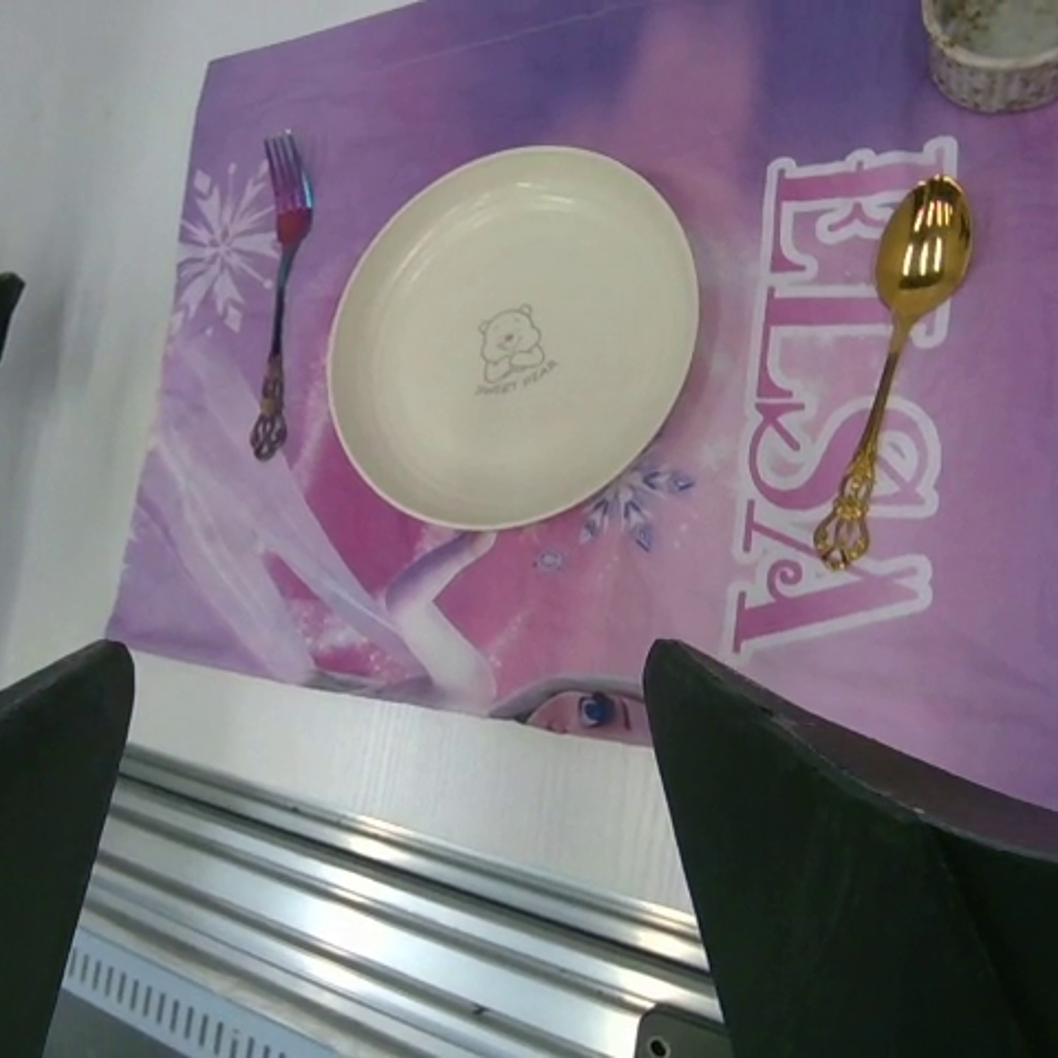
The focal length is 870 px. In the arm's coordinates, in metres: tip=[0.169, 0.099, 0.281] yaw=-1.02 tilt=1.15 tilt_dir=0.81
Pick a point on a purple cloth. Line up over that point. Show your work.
Purple cloth: pixel (783, 120)
Spot straight below the gripper: (692, 697)
Offset right in the picture ≈ 0.061 m
Offset up in the picture ≈ 0.264 m
Picture right, in the arm's axes = (cos(yaw), sin(yaw)) = (cos(-1.02), sin(-1.02)) = (0.523, -0.852)
Picture up, in the arm's axes = (-sin(yaw), cos(yaw)) = (0.852, 0.523)
Move = offset right * picture right + offset up * picture up = 0.061 * (0.523, -0.852) + 0.264 * (0.852, 0.523) = (0.257, 0.086) m
Target = tip + move = (0.169, 0.099) + (0.257, 0.086) = (0.426, 0.185) m
Length of the move = sqrt(0.257^2 + 0.086^2) = 0.271 m
Lined up to begin with (within 0.02 m)? 0.271 >= 0.02, so no
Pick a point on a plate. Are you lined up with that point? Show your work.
Plate: pixel (512, 340)
Spot straight below the gripper: (692, 697)
Offset right in the picture ≈ -0.078 m
Offset up in the picture ≈ 0.183 m
Picture right, in the arm's axes = (cos(yaw), sin(yaw)) = (cos(-1.02), sin(-1.02)) = (0.523, -0.852)
Picture up, in the arm's axes = (-sin(yaw), cos(yaw)) = (0.852, 0.523)
Move = offset right * picture right + offset up * picture up = -0.078 * (0.523, -0.852) + 0.183 * (0.852, 0.523) = (0.115, 0.162) m
Target = tip + move = (0.169, 0.099) + (0.115, 0.162) = (0.284, 0.261) m
Length of the move = sqrt(0.115^2 + 0.162^2) = 0.199 m
Lined up (within 0.02 m)? 0.199 >= 0.02, so no
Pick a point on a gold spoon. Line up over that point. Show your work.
Gold spoon: pixel (924, 247)
Spot straight below the gripper: (692, 697)
Offset right in the picture ≈ 0.109 m
Offset up in the picture ≈ 0.179 m
Picture right, in the arm's axes = (cos(yaw), sin(yaw)) = (cos(-1.02), sin(-1.02)) = (0.523, -0.852)
Picture up, in the arm's axes = (-sin(yaw), cos(yaw)) = (0.852, 0.523)
Move = offset right * picture right + offset up * picture up = 0.109 * (0.523, -0.852) + 0.179 * (0.852, 0.523) = (0.210, 0.001) m
Target = tip + move = (0.169, 0.099) + (0.210, 0.001) = (0.379, 0.100) m
Length of the move = sqrt(0.210^2 + 0.001^2) = 0.210 m
Lined up to begin with (within 0.02 m)? 0.210 >= 0.02, so no
